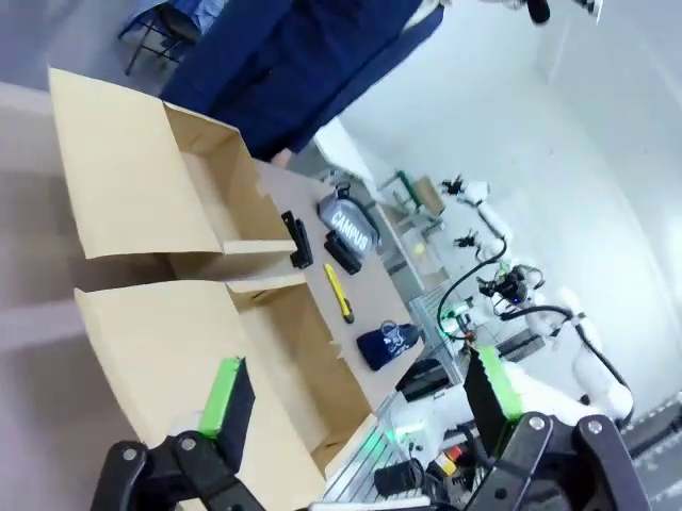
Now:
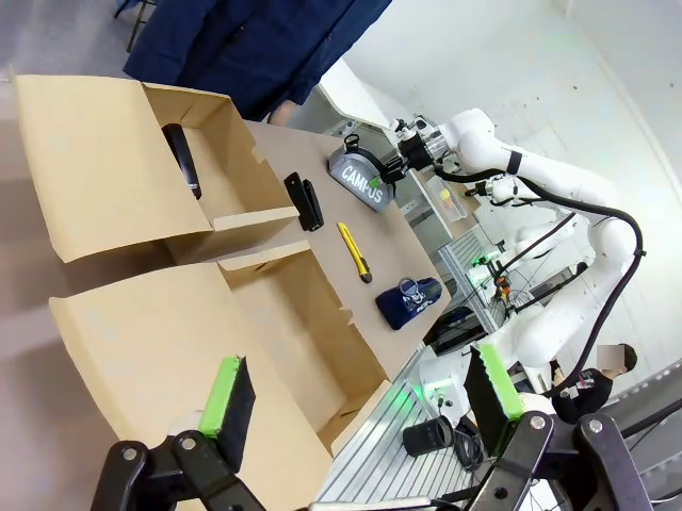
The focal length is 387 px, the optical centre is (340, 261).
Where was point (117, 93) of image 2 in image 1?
[143, 109]
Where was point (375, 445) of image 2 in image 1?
[347, 485]
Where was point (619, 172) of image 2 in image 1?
[590, 235]
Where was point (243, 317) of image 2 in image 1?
[248, 337]
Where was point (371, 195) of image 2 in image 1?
[357, 241]
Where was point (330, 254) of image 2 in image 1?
[317, 293]
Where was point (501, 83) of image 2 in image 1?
[481, 144]
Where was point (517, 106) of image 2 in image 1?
[494, 167]
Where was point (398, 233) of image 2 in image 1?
[377, 279]
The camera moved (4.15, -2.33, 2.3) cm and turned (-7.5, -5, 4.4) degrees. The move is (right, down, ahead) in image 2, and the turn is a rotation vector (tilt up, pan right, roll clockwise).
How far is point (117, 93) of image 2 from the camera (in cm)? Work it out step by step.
In image 1: (143, 109)
Lens distortion: too large to triangulate
Estimated depth ≈ 38.0 cm
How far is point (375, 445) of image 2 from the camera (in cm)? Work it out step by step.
In image 1: (347, 485)
Lens distortion: too large to triangulate
Estimated depth ≈ 77.2 cm
